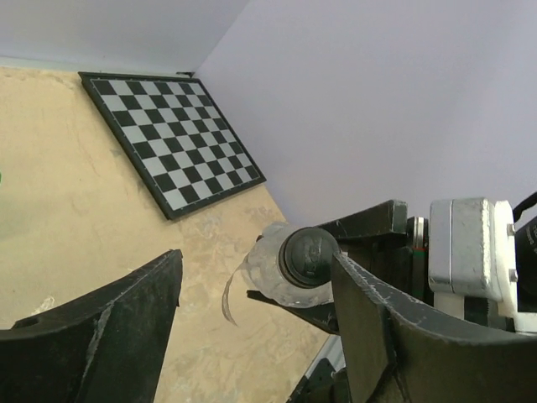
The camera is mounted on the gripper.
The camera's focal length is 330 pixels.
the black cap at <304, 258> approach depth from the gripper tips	5 millimetres.
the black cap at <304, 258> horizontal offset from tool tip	23 millimetres right.
